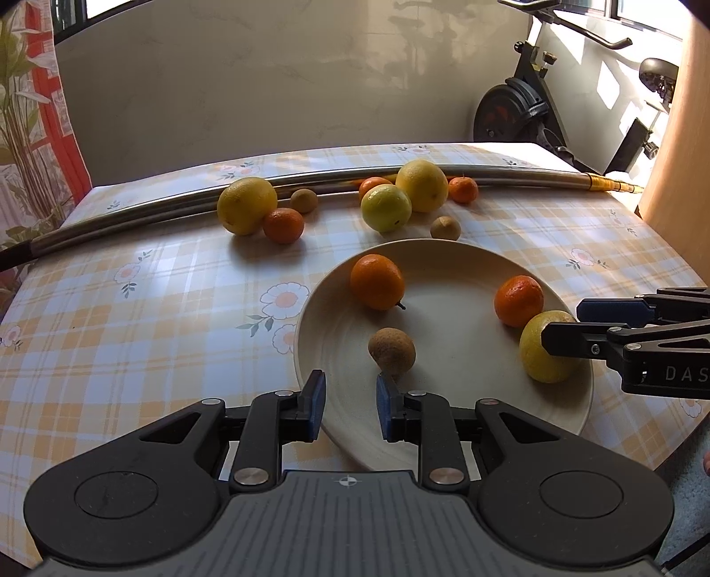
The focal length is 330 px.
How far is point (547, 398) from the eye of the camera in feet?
0.601

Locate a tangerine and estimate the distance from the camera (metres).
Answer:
(519, 300), 0.210 metres

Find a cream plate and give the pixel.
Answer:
[448, 354]

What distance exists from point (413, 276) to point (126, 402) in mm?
239

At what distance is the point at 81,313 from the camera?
243 millimetres

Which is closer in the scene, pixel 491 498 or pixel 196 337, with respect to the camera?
pixel 491 498

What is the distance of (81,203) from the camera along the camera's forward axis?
0.424 metres

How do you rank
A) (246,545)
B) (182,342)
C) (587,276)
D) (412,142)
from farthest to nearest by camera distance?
(412,142), (587,276), (182,342), (246,545)

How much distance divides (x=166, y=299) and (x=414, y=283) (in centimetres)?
21.0

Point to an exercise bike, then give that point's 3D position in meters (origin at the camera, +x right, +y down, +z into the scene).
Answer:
(523,106), at (0.665, -0.740, 0.979)

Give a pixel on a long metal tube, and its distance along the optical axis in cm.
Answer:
(133, 217), 32.6 cm

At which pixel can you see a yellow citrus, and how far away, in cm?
(538,354), 17.6 cm

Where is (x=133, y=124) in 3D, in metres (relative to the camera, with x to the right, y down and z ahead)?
(-0.958, -0.781, 1.089)

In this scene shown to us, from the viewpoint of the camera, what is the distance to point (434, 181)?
0.311m

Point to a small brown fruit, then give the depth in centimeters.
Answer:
(392, 349), 18.0 centimeters

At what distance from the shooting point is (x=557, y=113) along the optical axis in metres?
0.864

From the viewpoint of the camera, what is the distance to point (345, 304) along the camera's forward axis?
0.235 metres

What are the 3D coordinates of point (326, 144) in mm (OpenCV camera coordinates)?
(-104, -708, 1395)

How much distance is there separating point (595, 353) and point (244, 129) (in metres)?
1.487

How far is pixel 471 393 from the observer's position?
194mm

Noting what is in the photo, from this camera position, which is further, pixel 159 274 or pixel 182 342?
pixel 159 274

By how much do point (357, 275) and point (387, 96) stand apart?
1398 millimetres

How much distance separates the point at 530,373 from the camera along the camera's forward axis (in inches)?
7.29
